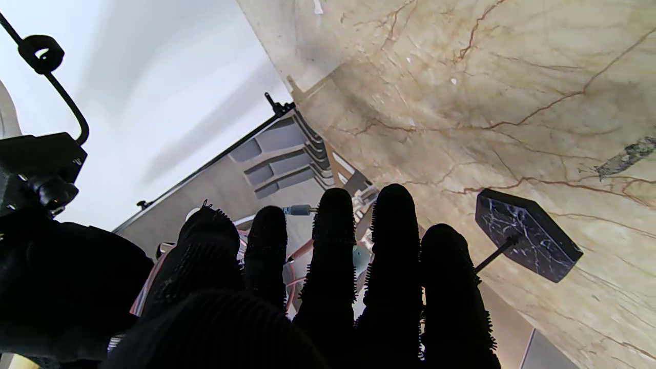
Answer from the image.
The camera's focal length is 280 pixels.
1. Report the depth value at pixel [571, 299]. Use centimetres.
roughly 26.1 cm
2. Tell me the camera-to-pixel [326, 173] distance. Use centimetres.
roughly 82.2 cm
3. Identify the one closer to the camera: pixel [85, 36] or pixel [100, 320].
pixel [100, 320]
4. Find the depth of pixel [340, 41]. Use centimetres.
roughly 33.3 cm
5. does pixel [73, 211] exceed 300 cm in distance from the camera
nope
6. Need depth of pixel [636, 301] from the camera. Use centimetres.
roughly 19.4 cm
